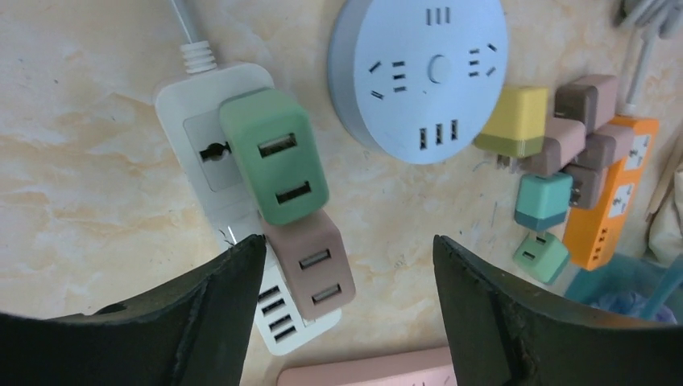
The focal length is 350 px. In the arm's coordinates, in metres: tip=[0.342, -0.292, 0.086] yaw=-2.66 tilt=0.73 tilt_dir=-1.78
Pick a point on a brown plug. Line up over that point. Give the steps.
Brown plug: at (310, 266)
Where the gripper would land: (290, 193)
Gap right in the picture ≈ -0.021 m (measured parallel to the ground, though from here the point appears right of the landing spot)
Gap up in the picture ≈ -0.004 m
Picture right, in the arm's axes = (cos(yaw), sin(yaw)) = (cos(-2.66), sin(-2.66)) = (-0.886, -0.463)
Picture up, in the arm's axes = (-sin(yaw), cos(yaw)) = (0.463, -0.886)
Move = gap right × picture right + gap up × picture up = -0.021 × (-0.886, -0.463) + (-0.004) × (0.463, -0.886) = (0.017, 0.013) m
Goal = tip + move = (0.342, -0.292) + (0.017, 0.013) = (0.359, -0.279) m
Length of the move = √(0.017² + 0.013²) = 0.021 m
Lined up before the move (within 0.02 m)? 0.021 ≥ 0.02, so no
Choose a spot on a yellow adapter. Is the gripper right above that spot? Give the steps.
Yellow adapter: at (511, 121)
Where the gripper would land: (290, 193)
Gap right in the picture ≈ 0.140 m
Gap up in the picture ≈ 0.037 m
Picture right, in the arm's axes = (cos(yaw), sin(yaw)) = (cos(-2.66), sin(-2.66)) = (-0.886, -0.463)
Picture up, in the arm's axes = (-sin(yaw), cos(yaw)) = (0.463, -0.886)
Move = gap right × picture right + gap up × picture up = 0.140 × (-0.886, -0.463) + 0.037 × (0.463, -0.886) = (-0.107, -0.098) m
Goal = tip + move = (0.342, -0.292) + (-0.107, -0.098) = (0.235, -0.390) m
Length of the move = √((-0.107)² + (-0.098)²) = 0.145 m
Lined up (within 0.02 m)? 0.145 ≥ 0.02, so no
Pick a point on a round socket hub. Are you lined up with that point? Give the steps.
Round socket hub: at (420, 72)
Where the gripper would land: (290, 193)
Gap right in the picture ≈ 0.064 m
Gap up in the picture ≈ 0.067 m
Picture right, in the arm's axes = (cos(yaw), sin(yaw)) = (cos(-2.66), sin(-2.66)) = (-0.886, -0.463)
Picture up, in the arm's axes = (-sin(yaw), cos(yaw)) = (0.463, -0.886)
Move = gap right × picture right + gap up × picture up = 0.064 × (-0.886, -0.463) + 0.067 × (0.463, -0.886) = (-0.026, -0.089) m
Goal = tip + move = (0.342, -0.292) + (-0.026, -0.089) = (0.316, -0.381) m
Length of the move = √((-0.026)² + (-0.089)²) = 0.093 m
Lined up (within 0.02 m)? 0.093 ≥ 0.02, so no
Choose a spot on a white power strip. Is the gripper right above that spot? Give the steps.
White power strip: at (197, 105)
Where the gripper would land: (290, 193)
Gap right in the picture ≈ -0.048 m
Gap up in the picture ≈ 0.055 m
Picture right, in the arm's axes = (cos(yaw), sin(yaw)) = (cos(-2.66), sin(-2.66)) = (-0.886, -0.463)
Picture up, in the arm's axes = (-sin(yaw), cos(yaw)) = (0.463, -0.886)
Move = gap right × picture right + gap up × picture up = -0.048 × (-0.886, -0.463) + 0.055 × (0.463, -0.886) = (0.068, -0.027) m
Goal = tip + move = (0.342, -0.292) + (0.068, -0.027) = (0.410, -0.319) m
Length of the move = √(0.068² + (-0.027)²) = 0.073 m
Lined up (within 0.02 m)? 0.073 ≥ 0.02, so no
